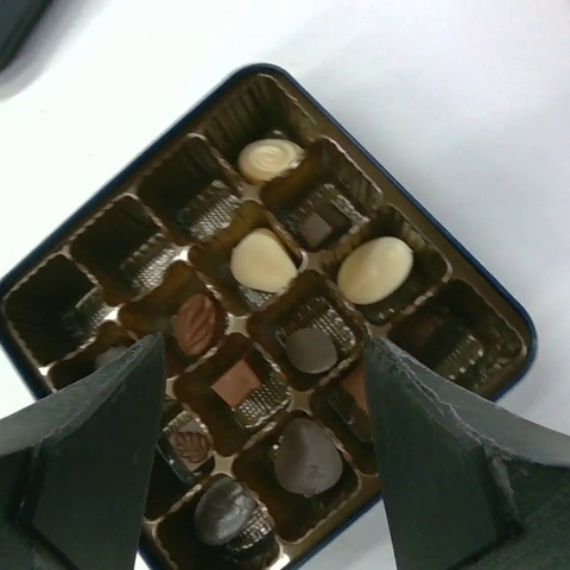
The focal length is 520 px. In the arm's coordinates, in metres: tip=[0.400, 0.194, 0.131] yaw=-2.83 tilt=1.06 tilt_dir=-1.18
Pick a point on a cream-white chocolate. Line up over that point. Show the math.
Cream-white chocolate: at (377, 266)
Spot straight below the gripper: (293, 355)
Offset right in the picture: about 0.039 m
Offset up in the picture: about 0.041 m
Picture right, in the arm's axes = (cos(yaw), sin(yaw)) = (cos(-2.83), sin(-2.83)) = (-0.952, -0.307)
Picture up, in the arm's axes = (-sin(yaw), cos(yaw)) = (0.307, -0.952)
Move = offset right * picture right + offset up * picture up = 0.039 * (-0.952, -0.307) + 0.041 * (0.307, -0.952) = (-0.025, -0.051) m
New position = tip + move = (0.400, 0.194) + (-0.025, -0.051) = (0.375, 0.143) m
Distance to move = sqrt((-0.025)^2 + (-0.051)^2) = 0.057 m
Lined up already (within 0.02 m)? 0.057 >= 0.02, so no
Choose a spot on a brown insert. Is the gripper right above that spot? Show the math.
Brown insert: at (301, 511)
Spot straight below the gripper: (293, 355)
Offset right in the picture: about 0.002 m
Offset up in the picture: about -0.068 m
Picture right, in the arm's axes = (cos(yaw), sin(yaw)) = (cos(-2.83), sin(-2.83)) = (-0.952, -0.307)
Picture up, in the arm's axes = (-sin(yaw), cos(yaw)) = (0.307, -0.952)
Move = offset right * picture right + offset up * picture up = 0.002 * (-0.952, -0.307) + (-0.068) * (0.307, -0.952) = (-0.023, 0.064) m
New position = tip + move = (0.400, 0.194) + (-0.023, 0.064) = (0.377, 0.258) m
Distance to move = sqrt((-0.023)^2 + 0.064^2) = 0.068 m
Lined up (within 0.02 m)? 0.068 >= 0.02, so no
